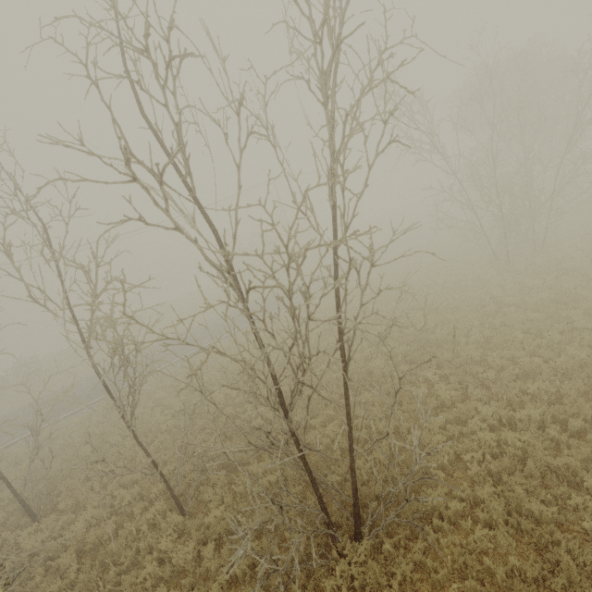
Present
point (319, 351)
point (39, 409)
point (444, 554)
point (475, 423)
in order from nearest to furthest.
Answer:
1. point (319, 351)
2. point (444, 554)
3. point (475, 423)
4. point (39, 409)

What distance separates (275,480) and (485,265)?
59.1 ft

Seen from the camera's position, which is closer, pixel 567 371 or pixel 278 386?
pixel 278 386

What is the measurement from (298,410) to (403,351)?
17.3 ft

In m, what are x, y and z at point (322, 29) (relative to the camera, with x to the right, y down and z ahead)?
(0.41, -4.15, 4.60)

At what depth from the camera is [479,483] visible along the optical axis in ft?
22.7

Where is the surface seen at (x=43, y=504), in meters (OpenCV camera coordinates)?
(-9.29, 7.66, 10.87)

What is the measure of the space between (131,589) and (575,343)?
47.4 feet

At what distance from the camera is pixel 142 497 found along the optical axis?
9.82m

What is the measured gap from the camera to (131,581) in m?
7.22

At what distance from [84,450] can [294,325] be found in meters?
14.1

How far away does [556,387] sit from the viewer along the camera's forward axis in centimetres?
872

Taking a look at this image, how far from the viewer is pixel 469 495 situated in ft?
21.7

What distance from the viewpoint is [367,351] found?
13242 mm

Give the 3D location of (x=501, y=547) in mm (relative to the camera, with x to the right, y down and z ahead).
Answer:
(3971, 4845, 5711)

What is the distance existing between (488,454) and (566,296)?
28.8ft

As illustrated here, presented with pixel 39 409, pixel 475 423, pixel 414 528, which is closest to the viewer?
pixel 414 528

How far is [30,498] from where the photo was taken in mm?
11727

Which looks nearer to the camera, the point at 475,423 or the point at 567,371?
the point at 475,423

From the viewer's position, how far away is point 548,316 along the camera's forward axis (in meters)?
11.6
